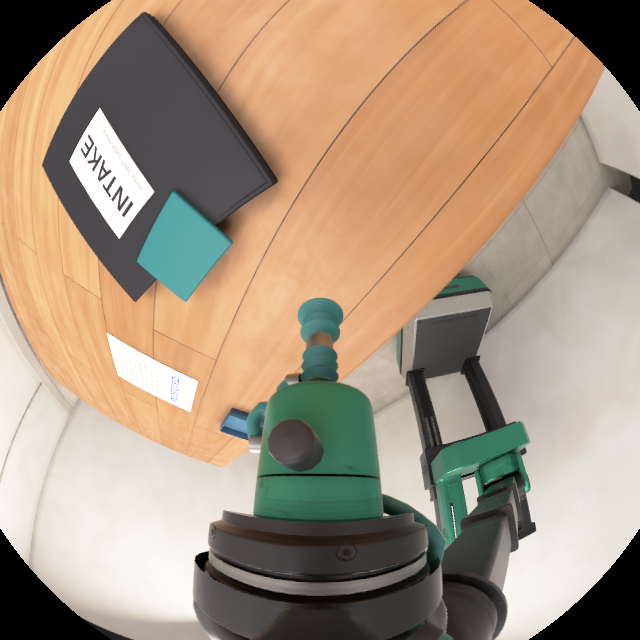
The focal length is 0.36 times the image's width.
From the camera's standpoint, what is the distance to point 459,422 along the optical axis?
1.185m

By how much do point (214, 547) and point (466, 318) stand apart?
1.108 m

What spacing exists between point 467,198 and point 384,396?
5.875 feet

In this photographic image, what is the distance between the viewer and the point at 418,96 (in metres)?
0.118

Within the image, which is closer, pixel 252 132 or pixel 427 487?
pixel 252 132

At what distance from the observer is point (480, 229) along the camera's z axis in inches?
7.68

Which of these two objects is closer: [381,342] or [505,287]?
[381,342]

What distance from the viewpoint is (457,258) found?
0.724 feet

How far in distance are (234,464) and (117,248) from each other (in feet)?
6.320

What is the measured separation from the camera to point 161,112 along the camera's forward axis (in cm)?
10.7

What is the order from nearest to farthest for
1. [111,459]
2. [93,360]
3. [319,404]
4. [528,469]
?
[319,404] < [93,360] < [528,469] < [111,459]

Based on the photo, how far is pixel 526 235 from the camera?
0.831 m

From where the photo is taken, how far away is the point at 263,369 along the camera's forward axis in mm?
352

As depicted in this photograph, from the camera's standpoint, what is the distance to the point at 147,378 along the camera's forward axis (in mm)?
401

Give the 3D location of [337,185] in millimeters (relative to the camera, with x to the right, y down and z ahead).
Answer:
(16, -120, 182)

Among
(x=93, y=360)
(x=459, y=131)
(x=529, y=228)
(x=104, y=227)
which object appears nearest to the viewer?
(x=459, y=131)

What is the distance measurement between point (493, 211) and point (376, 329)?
0.206m

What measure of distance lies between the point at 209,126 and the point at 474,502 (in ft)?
5.440

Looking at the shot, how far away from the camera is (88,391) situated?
551 millimetres

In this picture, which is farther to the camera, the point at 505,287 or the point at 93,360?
the point at 505,287

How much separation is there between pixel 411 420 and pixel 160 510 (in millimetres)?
2021

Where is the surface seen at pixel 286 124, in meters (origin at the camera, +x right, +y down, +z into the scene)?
(-0.028, -0.166, 0.145)

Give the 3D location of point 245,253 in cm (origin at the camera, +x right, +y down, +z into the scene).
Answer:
(-7.8, -7.0, 22.7)
